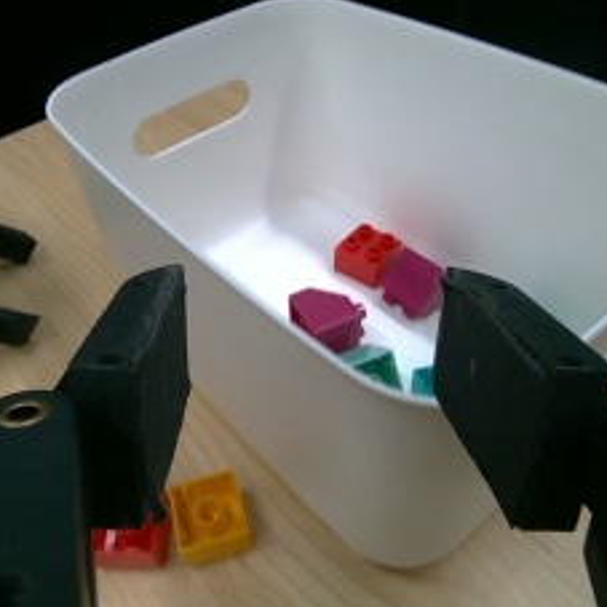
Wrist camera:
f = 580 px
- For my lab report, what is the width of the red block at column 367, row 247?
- 3.2 centimeters
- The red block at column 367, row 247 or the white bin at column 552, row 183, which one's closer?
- the white bin
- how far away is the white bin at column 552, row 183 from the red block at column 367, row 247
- 11.5 centimeters
